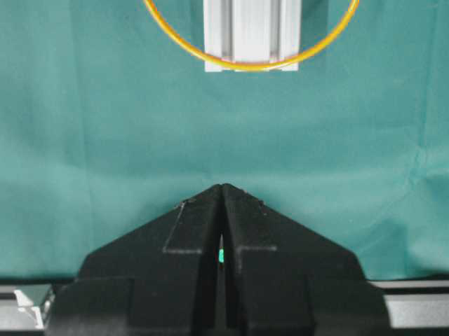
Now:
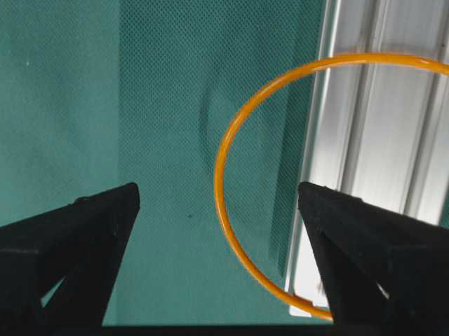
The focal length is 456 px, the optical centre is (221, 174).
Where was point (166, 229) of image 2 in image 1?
[108, 28]
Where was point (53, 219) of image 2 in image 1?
on the gripper
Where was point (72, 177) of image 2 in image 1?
out of view
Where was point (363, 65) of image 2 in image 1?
out of view
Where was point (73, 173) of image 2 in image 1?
out of view
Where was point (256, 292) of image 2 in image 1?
[187, 78]
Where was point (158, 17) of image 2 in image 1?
out of view
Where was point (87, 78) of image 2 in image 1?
out of view
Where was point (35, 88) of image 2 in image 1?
out of view
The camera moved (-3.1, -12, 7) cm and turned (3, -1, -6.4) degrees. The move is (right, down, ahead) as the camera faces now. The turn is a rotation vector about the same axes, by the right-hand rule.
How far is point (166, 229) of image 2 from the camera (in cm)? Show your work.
In image 1: (108, 28)
Lens distortion: small
Corrected for the turn = (108, 28) rotated by (-3, 1, 6.4) degrees = (133, 43)
Parallax in y = 43 - 229 = -186 px
Pixels from centre = 43 - 174 = -131 px
Depth = (focal length · move down - pixels from centre · move ahead) / parallax = (456 · (-12) - (-131) · 7) / (-186) = (-5472 - (-917)) / (-186) = -4555 / (-186) = 24.5 cm
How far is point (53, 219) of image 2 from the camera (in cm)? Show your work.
In image 1: it moves with the camera, so can't triangulate
Depth by eye ≈ 10.3 cm
